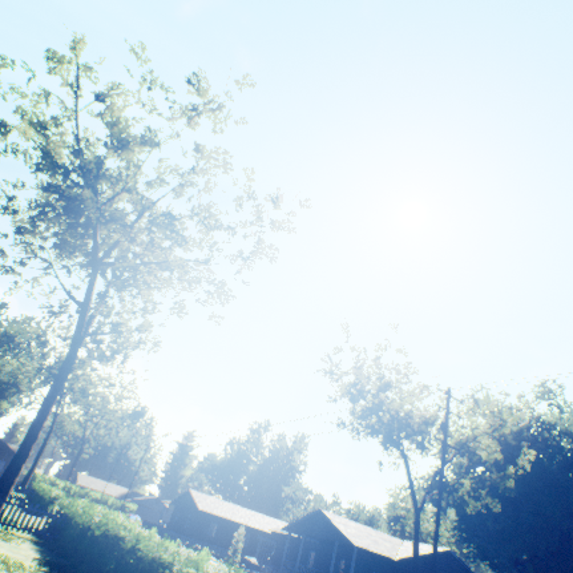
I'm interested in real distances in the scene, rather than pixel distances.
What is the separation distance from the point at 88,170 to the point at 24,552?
55.3ft

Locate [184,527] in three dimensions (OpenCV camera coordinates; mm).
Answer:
(-13694, 32483, 55967)

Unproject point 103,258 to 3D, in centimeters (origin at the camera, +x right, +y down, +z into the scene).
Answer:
(-1014, -145, 2382)

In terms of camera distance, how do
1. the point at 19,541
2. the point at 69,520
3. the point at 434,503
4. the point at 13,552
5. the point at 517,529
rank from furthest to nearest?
the point at 434,503
the point at 517,529
the point at 69,520
the point at 19,541
the point at 13,552

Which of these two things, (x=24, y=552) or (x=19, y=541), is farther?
(x=19, y=541)

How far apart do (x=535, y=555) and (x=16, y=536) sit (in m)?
53.1

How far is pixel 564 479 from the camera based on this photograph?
153 feet

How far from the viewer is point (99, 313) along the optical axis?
2518 centimetres

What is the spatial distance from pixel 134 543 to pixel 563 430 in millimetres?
55978

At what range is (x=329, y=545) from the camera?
42.3m

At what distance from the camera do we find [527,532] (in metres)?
44.6

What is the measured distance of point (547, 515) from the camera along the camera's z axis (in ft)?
157

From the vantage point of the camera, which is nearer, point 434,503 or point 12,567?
point 12,567

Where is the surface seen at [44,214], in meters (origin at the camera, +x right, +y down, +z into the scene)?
(-14.03, -4.07, 25.13)

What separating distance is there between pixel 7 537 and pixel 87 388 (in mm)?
51841

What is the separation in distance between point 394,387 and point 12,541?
24073 millimetres

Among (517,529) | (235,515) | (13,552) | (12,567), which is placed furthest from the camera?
(235,515)

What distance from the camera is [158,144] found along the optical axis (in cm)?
2138

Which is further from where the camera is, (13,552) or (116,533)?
(13,552)

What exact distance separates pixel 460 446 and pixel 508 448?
24189mm

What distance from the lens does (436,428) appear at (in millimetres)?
32351

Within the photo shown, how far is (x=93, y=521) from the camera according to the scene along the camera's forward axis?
14.3m

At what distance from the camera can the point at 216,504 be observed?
190 ft
